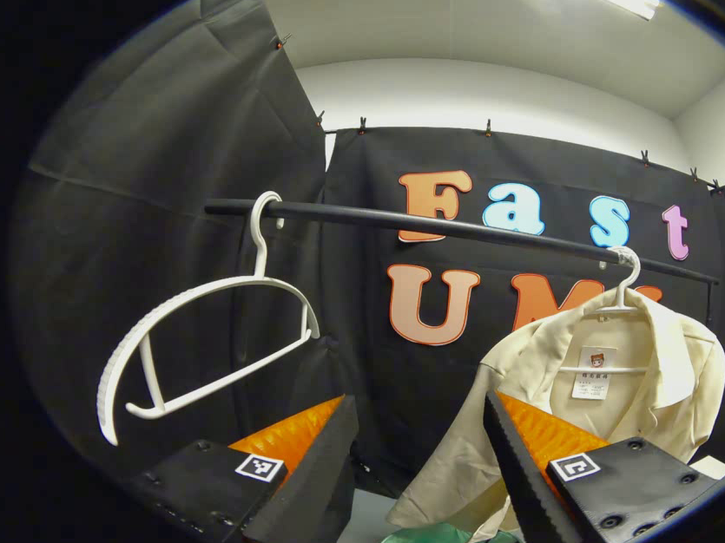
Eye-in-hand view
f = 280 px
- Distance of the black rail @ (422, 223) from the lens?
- About 27.3 centimeters.
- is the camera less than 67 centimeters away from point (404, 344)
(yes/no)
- No.
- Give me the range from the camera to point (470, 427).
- About 35.3 centimeters.
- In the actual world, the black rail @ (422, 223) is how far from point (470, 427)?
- About 36.2 centimeters.
